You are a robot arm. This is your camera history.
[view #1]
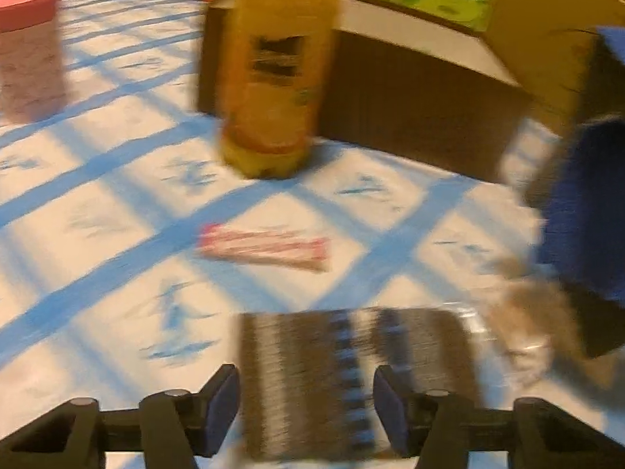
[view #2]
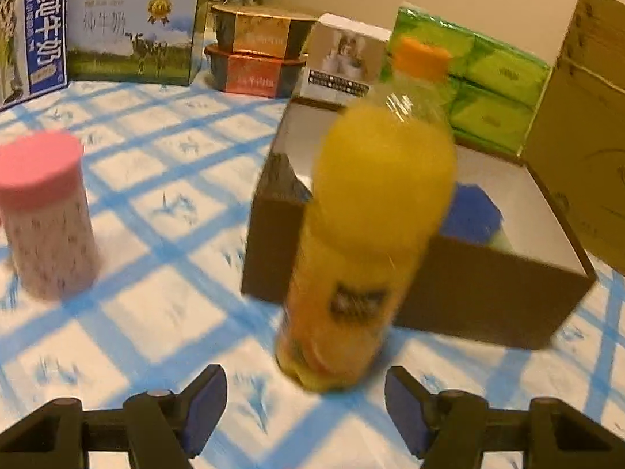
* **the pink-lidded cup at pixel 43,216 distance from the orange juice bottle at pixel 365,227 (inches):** 10
